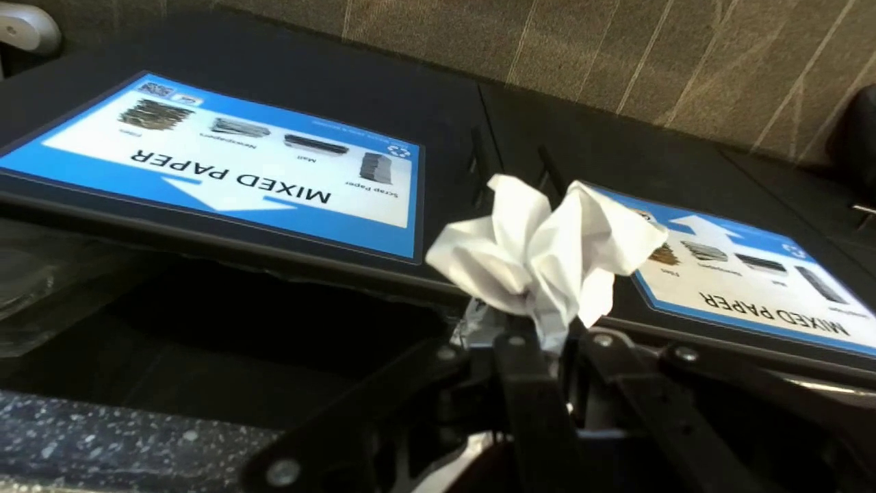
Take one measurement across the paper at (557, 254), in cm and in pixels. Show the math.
Real size ≈ 4.5 cm
Edge pixels: (493, 206), (613, 295)
Size in the image = sqrt((613 - 493)^2 + (295 - 206)^2) = 149 px
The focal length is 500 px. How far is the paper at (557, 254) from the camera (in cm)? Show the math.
Distance from the camera = focal length * real size / size in the image = 500 * 4.5 / 149 = 15.1 cm
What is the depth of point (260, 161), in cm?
41.8
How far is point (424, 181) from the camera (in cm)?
47.5
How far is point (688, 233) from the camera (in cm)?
54.1
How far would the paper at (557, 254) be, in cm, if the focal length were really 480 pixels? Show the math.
Distance from the camera = focal length * real size / size in the image = 480 * 4.5 / 149 = 14.5 cm
